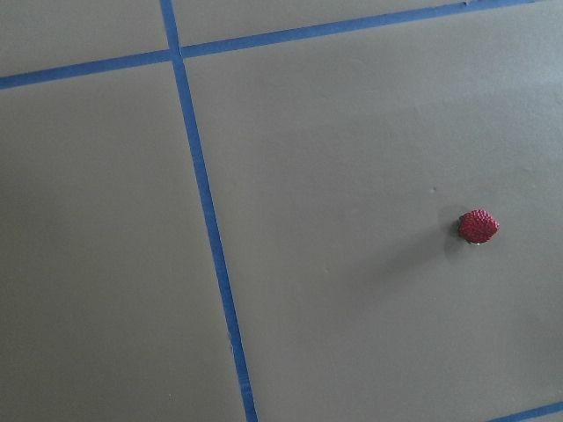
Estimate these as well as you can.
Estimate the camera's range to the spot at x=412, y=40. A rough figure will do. Roughly 37 cm.
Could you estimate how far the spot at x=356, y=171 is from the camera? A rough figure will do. Roughly 37 cm.
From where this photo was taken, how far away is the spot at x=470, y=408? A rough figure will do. Roughly 39 cm.
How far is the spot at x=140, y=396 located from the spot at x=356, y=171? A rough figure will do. Roughly 27 cm.
